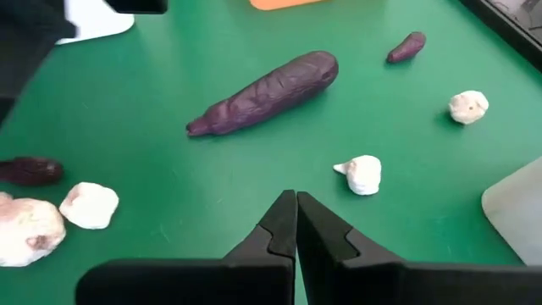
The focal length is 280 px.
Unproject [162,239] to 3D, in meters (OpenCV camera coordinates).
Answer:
(-0.085, 0.065, 0.208)

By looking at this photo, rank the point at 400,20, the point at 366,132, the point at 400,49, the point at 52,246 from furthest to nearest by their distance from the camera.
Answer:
1. the point at 400,20
2. the point at 400,49
3. the point at 366,132
4. the point at 52,246

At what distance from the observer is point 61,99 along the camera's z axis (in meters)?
0.261

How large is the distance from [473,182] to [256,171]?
210mm

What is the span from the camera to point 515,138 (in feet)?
0.969

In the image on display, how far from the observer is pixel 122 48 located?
301 mm

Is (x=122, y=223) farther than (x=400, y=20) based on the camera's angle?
No

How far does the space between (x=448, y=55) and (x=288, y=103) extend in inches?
9.68

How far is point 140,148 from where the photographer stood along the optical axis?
0.244 meters

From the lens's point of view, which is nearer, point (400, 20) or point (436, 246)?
point (436, 246)

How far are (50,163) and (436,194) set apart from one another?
1.071 feet

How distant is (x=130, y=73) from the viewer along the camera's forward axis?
28.5 centimetres

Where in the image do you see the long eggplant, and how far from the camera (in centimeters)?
(267,91), 24.8 centimeters

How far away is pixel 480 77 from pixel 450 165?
0.499 feet

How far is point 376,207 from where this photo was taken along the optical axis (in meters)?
0.239

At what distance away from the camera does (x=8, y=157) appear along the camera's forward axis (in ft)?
0.747

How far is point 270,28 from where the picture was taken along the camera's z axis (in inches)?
13.46

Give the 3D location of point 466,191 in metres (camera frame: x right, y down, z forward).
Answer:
(0.182, 0.036, 0.257)
